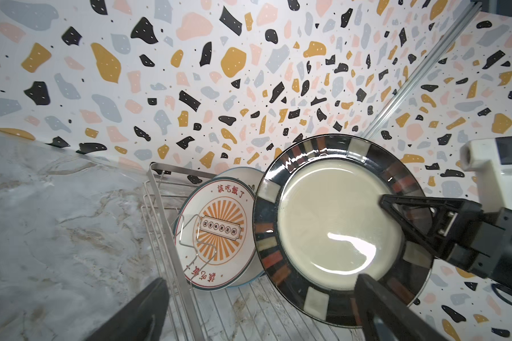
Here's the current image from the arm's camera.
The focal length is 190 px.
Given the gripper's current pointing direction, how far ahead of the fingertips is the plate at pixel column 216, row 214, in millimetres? 234 mm
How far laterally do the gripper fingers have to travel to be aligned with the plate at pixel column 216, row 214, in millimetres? 81 mm to the left
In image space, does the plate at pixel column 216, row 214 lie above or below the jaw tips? above
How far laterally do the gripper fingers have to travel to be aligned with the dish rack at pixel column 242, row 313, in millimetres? 32 mm to the left
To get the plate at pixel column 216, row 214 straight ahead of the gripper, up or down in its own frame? down
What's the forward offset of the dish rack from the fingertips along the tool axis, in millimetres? 155 mm
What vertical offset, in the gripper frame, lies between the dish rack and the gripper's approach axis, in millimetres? 282 mm down
